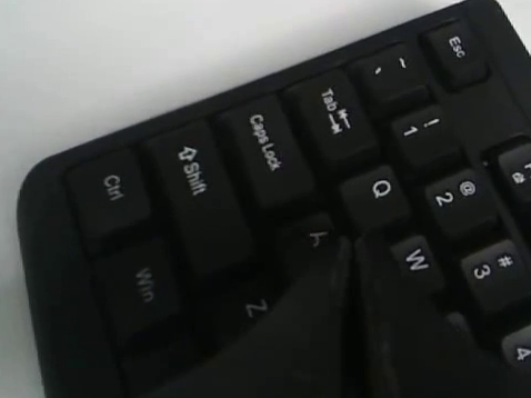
Operator: State the distance between the gripper fingertips and the keyboard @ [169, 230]. Answer in metres.
Robot: 0.046m
